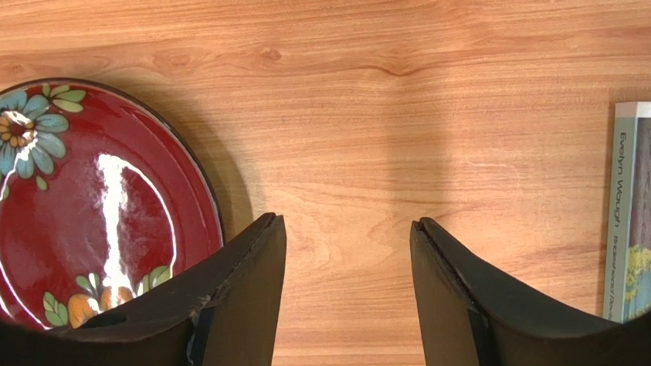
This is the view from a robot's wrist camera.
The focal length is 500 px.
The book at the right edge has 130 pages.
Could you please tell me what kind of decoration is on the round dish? It is decorated with painted flowers and green leaves.
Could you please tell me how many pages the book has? 130 pages
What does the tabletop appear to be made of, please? It appears to be made of wood, or a wood-look material.
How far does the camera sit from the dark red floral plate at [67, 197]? 24.7 cm
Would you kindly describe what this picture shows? A gripper's two dark fingers reach over a wood-grain surface, with a glossy red floral plate on the left and part of a book on the right.
